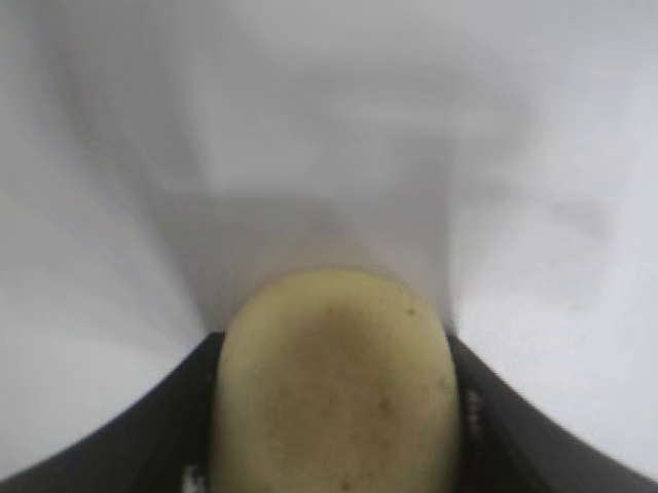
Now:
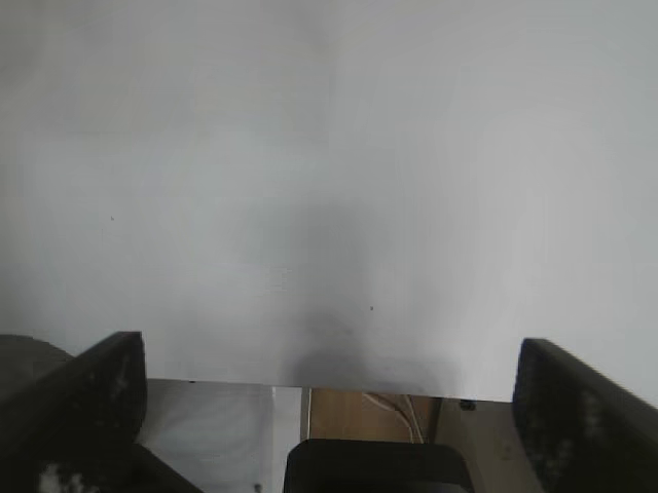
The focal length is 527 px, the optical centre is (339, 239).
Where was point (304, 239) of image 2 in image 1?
out of view
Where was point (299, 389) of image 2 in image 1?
out of view
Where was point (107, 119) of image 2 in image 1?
out of view
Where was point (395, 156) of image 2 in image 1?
out of view
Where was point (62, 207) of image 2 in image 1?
out of view
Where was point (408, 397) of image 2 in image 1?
out of view
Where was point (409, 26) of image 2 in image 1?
out of view
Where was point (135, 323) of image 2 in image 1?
out of view
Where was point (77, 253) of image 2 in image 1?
out of view
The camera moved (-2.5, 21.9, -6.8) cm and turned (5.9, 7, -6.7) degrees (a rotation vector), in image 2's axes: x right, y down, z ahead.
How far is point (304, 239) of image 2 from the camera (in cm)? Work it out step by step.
Same point in image 1: out of view, so can't triangulate
Depth ≈ 27.3 cm
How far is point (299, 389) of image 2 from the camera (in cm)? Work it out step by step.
Same point in image 1: out of view, so can't triangulate
Depth ≈ 31.6 cm
